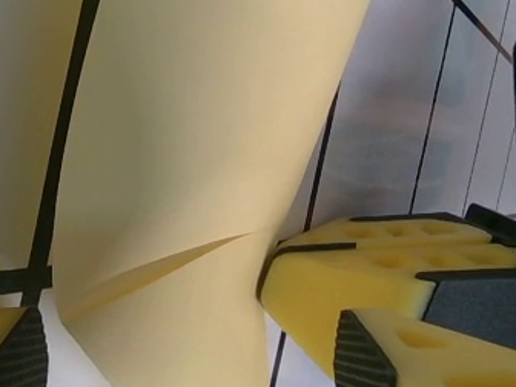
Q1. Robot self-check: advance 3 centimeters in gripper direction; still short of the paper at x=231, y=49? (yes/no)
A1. yes

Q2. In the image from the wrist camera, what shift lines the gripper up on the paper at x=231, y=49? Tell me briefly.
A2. 0.8 centimeters to the right and 3.1 centimeters up should do it.

